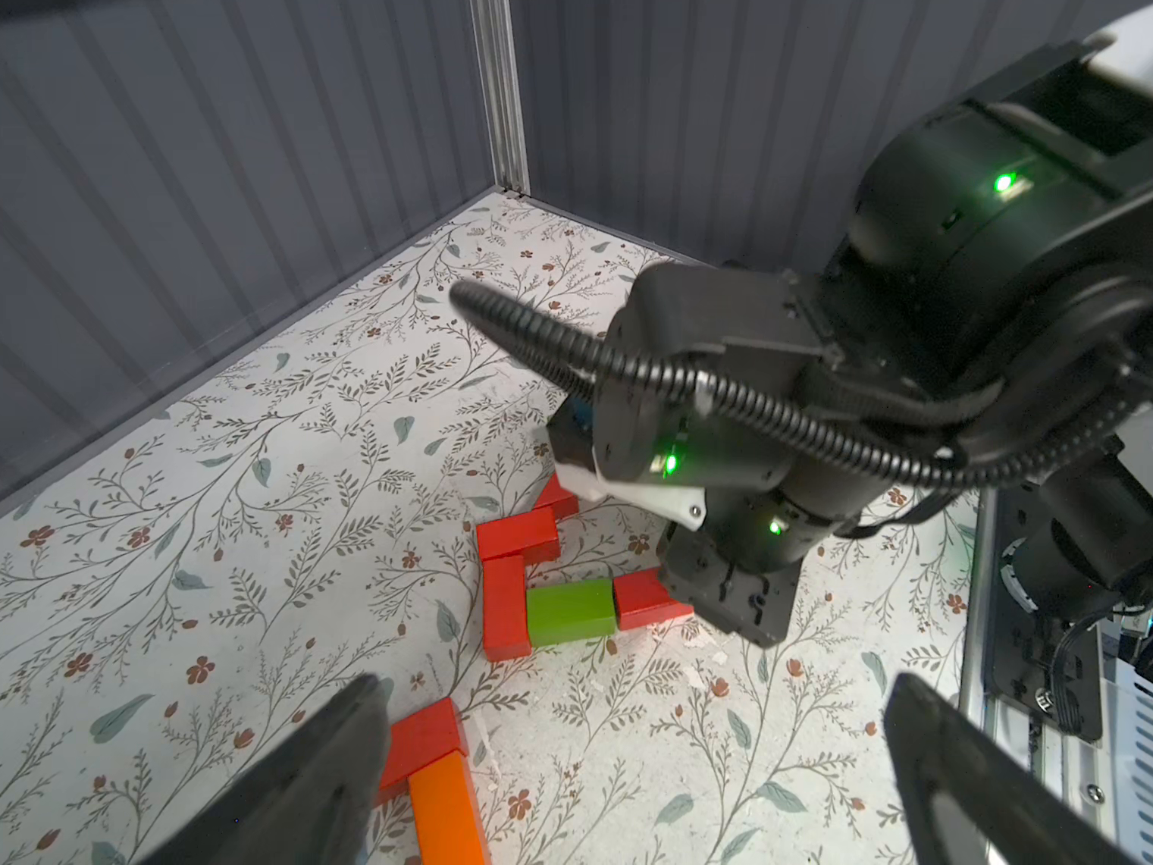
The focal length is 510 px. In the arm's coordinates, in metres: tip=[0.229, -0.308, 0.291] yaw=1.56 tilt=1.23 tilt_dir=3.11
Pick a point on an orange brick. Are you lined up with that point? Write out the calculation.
Orange brick: at (449, 814)
Going straight down, the gripper lands at: (614, 854)
Gap right in the image ≈ -0.092 m
Gap up in the image ≈ 0.014 m
Image right, in the arm's axes = (cos(yaw), sin(yaw)) = (cos(1.56), sin(1.56)) = (0.011, 1.000)
Image up, in the arm's axes = (-sin(yaw), cos(yaw)) = (-1.000, 0.011)
Move = gap right × image right + gap up × image up = -0.092 × (0.011, 1.000) + 0.014 × (-1.000, 0.011) = (-0.015, -0.092) m
Goal = tip + move = (0.229, -0.308) + (-0.015, -0.092) = (0.214, -0.400) m
Length of the move = √((-0.015)² + (-0.092)²) = 0.093 m
Lined up (within 0.02 m)? 0.093 ≥ 0.02, so no
